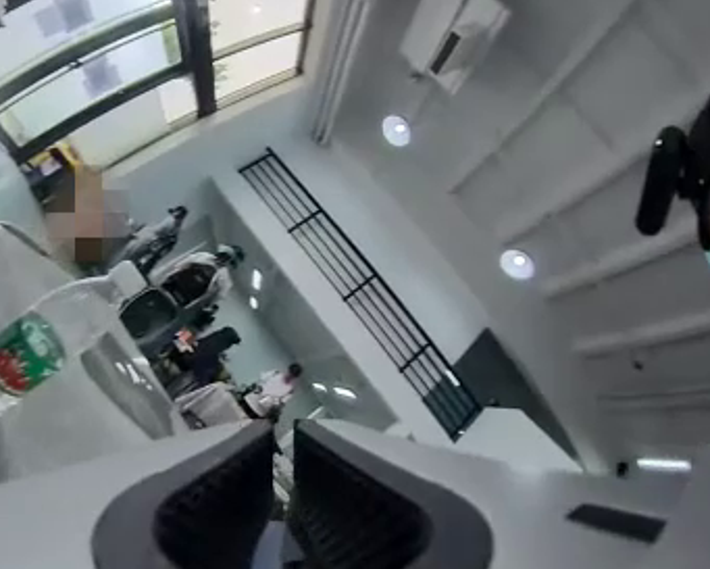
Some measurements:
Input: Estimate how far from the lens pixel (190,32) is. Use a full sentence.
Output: From where the picture was taken, pixel (190,32) is about 265.3 cm away.
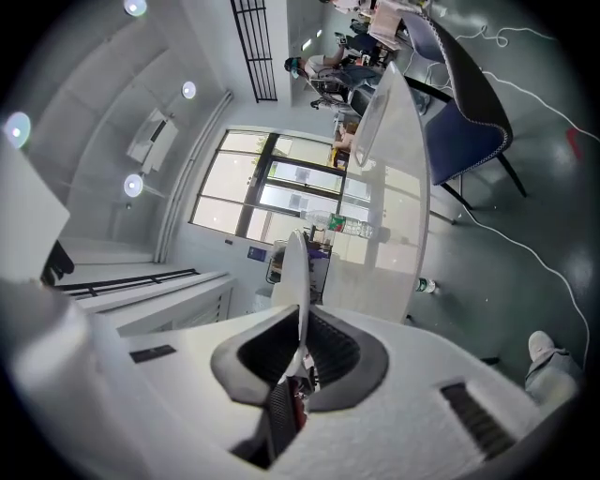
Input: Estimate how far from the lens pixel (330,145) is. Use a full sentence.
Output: From where the picture was taken, pixel (330,145) is about 413.2 cm away.
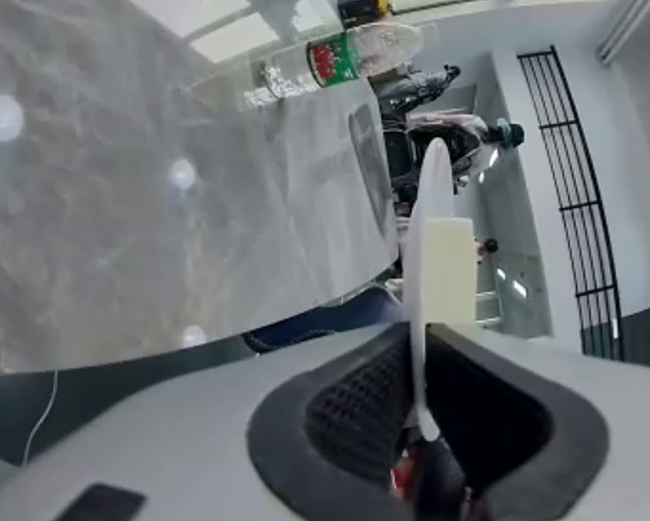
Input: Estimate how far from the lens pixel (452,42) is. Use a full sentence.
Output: From where the picture was taken, pixel (452,42) is about 351.2 cm away.
